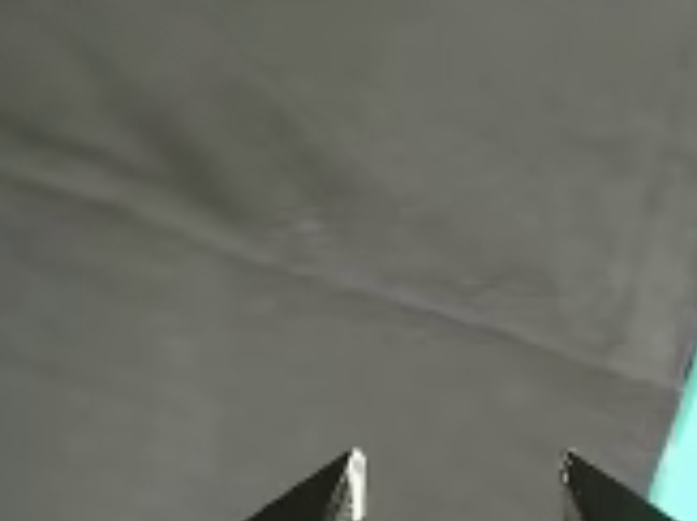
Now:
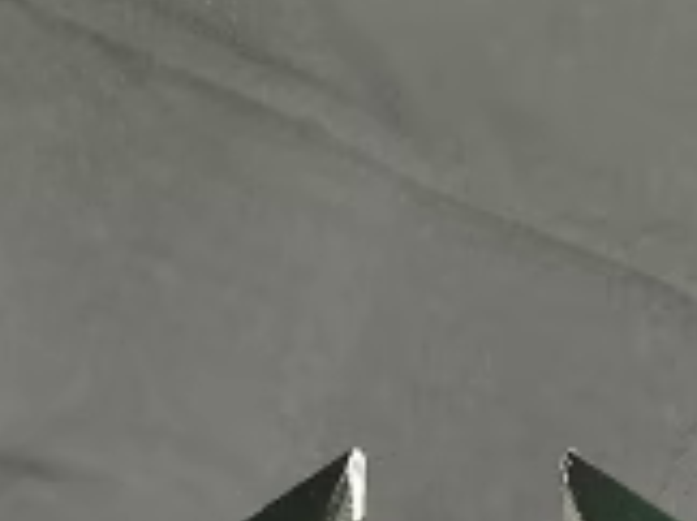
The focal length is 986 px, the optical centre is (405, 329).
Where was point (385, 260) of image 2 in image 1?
[229, 343]
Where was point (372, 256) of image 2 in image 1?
[215, 339]
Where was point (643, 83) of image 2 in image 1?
[471, 120]
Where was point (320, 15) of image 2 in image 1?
[114, 87]
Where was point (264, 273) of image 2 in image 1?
[108, 369]
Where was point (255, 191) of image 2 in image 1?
[83, 284]
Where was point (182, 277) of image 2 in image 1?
[25, 383]
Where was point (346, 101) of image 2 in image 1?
[158, 177]
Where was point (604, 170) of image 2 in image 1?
[444, 220]
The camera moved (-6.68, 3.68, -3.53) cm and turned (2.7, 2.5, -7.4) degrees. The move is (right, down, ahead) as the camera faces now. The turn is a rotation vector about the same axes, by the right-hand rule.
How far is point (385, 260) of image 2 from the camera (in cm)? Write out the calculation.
In image 1: (229, 343)
Lens distortion: small
Without the rotation = (229, 343) rotated by (-2.7, -2.5, 7.4) degrees = (181, 364)
Shift in x = 181 - 385 = -204 px
Pixels from centre = 181 - 405 = -224 px
Depth = (focal length · move right - pixels from centre · move ahead) / shift = (986 · (-6.68) - (-224) · (-3.53)) / (-204) = (-6586.48 - 790.72) / (-204) = -7377.2 / (-204) = 36.2 cm
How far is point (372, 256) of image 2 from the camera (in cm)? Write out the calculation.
In image 1: (215, 339)
Lens distortion: small
Without the rotation = (215, 339) rotated by (-2.7, -2.5, 7.4) degrees = (167, 358)
Shift in x = 167 - 372 = -205 px
Pixels from centre = 167 - 405 = -238 px
Depth = (focal length · move right - pixels from centre · move ahead) / shift = (986 · (-6.68) - (-238) · (-3.53)) / (-205) = (-6586.48 - 840.14) / (-205) = -7426.62 / (-205) = 36.2 cm
